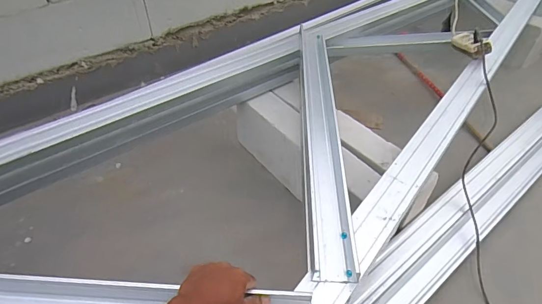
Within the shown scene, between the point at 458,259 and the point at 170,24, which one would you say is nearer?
the point at 458,259

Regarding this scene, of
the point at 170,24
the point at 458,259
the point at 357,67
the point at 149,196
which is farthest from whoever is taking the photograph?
the point at 357,67

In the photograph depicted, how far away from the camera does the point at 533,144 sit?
1.256 meters

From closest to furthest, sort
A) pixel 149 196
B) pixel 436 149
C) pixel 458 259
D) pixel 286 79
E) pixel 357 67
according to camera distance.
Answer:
pixel 436 149 < pixel 458 259 < pixel 149 196 < pixel 286 79 < pixel 357 67

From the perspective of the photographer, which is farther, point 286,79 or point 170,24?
point 170,24

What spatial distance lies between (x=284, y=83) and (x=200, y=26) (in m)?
0.510

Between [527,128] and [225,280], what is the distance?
1.280 metres

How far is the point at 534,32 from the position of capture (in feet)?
5.341

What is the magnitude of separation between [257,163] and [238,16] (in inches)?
28.28

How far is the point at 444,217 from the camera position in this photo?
39.84 inches

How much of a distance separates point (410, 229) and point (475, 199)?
250mm

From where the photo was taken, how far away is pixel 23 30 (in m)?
1.137

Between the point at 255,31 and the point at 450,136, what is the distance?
1045 mm

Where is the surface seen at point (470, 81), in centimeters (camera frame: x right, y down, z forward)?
(56.6, -20.0, 104.9)

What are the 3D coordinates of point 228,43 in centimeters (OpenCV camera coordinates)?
(-18.2, -46.6, 158.3)

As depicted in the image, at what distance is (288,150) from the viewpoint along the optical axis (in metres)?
1.039

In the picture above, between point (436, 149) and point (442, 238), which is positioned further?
point (442, 238)

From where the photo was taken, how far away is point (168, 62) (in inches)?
57.11

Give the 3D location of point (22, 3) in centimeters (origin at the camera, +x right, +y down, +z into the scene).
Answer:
(-73.4, -43.9, 109.1)

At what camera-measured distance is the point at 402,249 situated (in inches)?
36.43

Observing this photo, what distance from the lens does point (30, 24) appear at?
1.143 m

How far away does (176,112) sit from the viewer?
106.4 centimetres

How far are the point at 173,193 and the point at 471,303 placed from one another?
83.6 centimetres
